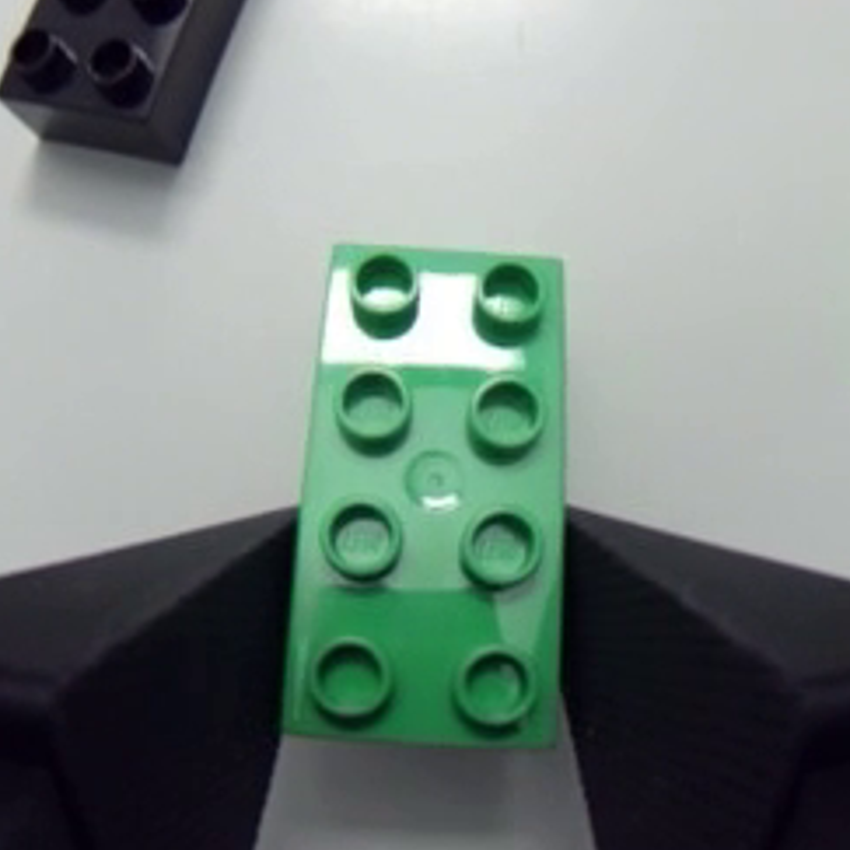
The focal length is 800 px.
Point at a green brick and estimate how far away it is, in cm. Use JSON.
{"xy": [425, 617], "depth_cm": 8.5}
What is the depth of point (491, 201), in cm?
13.0
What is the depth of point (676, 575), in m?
0.065
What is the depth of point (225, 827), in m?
0.063
